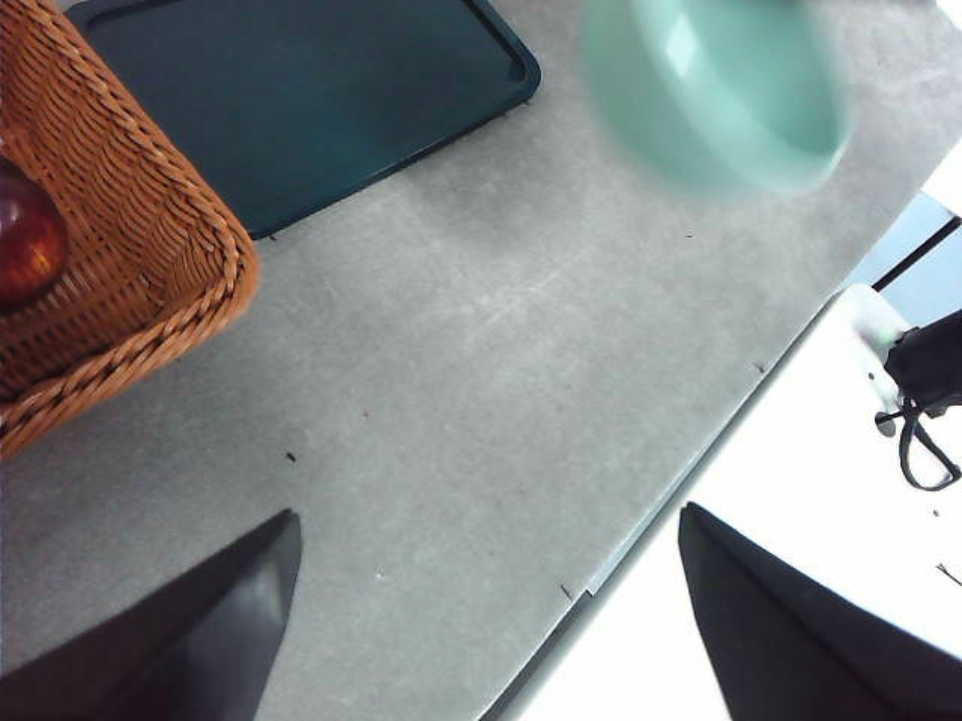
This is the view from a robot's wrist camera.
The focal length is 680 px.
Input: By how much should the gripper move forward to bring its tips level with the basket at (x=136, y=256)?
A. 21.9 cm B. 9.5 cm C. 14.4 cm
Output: A. 21.9 cm
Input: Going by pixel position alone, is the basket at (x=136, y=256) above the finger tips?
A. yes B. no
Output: A. yes
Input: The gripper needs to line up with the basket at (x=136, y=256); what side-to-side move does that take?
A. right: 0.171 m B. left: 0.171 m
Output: B. left: 0.171 m
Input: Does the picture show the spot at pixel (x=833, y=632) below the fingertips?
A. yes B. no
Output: A. yes
